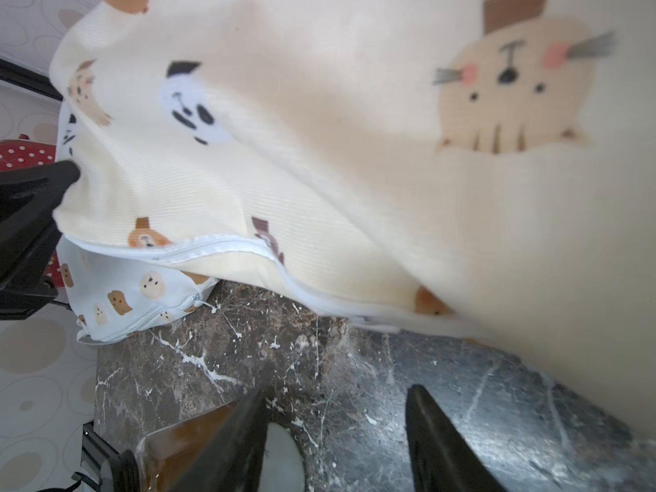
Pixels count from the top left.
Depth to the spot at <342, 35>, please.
102 millimeters

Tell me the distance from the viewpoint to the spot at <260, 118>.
98 millimeters

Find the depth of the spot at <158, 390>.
406 millimeters

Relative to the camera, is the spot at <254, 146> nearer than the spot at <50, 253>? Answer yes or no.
yes

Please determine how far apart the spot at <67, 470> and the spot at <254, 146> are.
892 millimeters

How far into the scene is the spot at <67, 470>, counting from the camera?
615 millimeters

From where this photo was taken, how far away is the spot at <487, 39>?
81 millimeters

